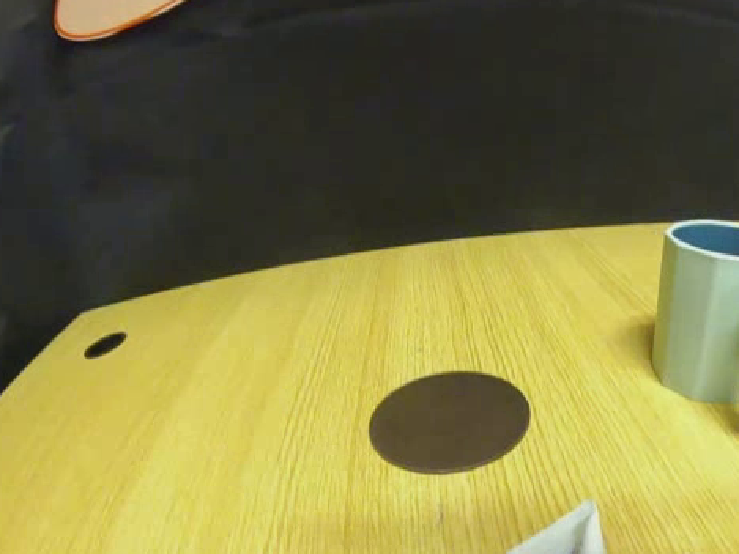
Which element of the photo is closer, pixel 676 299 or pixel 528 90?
pixel 676 299

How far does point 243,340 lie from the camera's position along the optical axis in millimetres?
391

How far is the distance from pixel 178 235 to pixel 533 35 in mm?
417

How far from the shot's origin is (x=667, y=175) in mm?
462

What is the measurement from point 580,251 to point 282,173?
0.303 meters

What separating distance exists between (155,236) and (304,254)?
18.1 cm

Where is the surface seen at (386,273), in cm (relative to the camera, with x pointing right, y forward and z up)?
(1.5, 46.4, 0.4)

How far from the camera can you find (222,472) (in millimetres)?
244

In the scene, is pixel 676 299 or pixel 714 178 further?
pixel 714 178

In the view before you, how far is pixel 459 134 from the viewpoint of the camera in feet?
1.541

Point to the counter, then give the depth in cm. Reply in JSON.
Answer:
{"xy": [178, 468], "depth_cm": 25.6}

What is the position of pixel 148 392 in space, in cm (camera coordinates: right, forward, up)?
(-17.3, 34.9, -8.3)

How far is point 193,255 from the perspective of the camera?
1.796 ft

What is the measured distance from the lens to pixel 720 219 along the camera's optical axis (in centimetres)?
47.3

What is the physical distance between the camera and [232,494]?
0.742ft

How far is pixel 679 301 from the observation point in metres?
0.214

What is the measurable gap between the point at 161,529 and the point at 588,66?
1.721 ft

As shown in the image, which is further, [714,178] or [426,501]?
[714,178]
